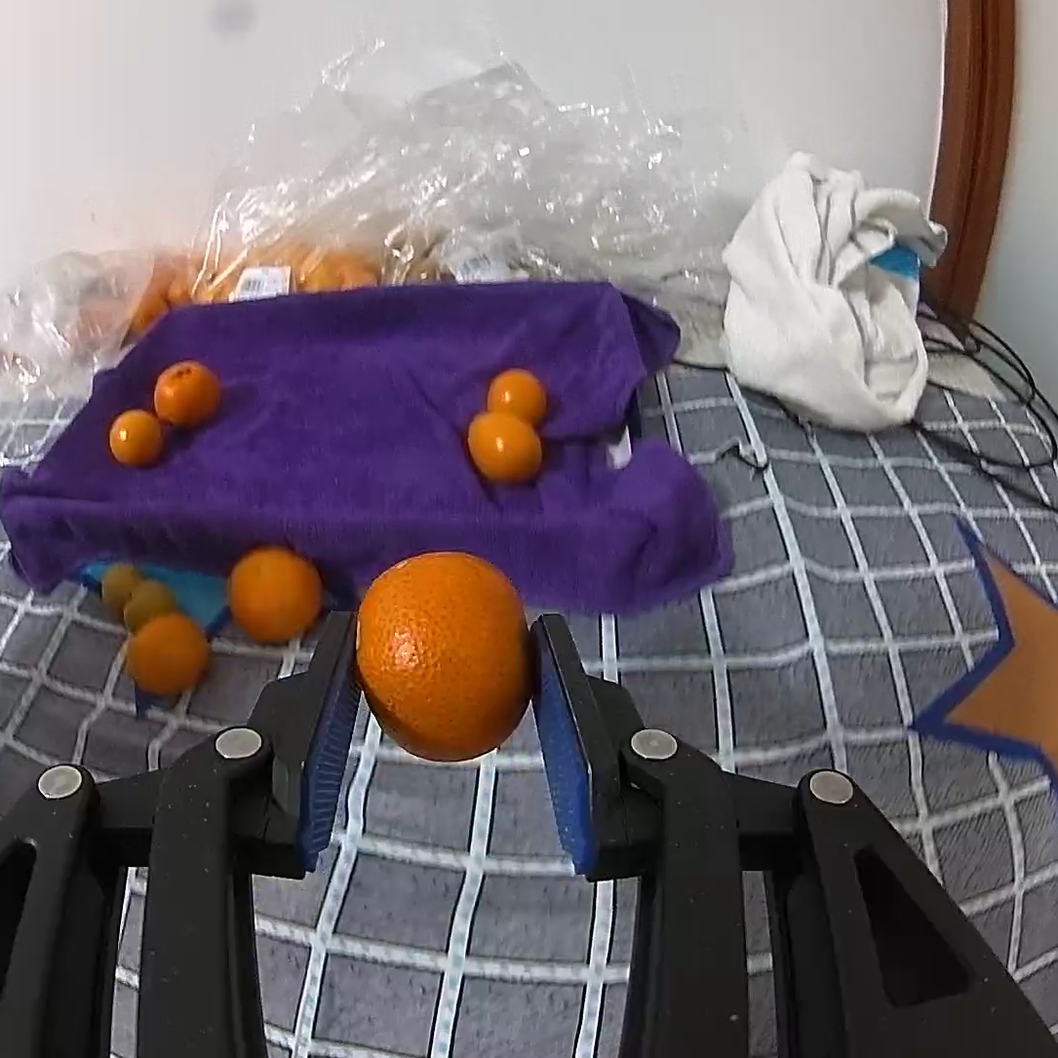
**What would you say the width of the large orange at <442, 625> is? Reply in plain English.**
The breadth of the large orange at <442, 625> is about 31 mm.

**Find the distance between the purple towel at <333, 450> and the camera. Reply in plain English.**
The camera sees the purple towel at <333, 450> at a depth of 320 mm.

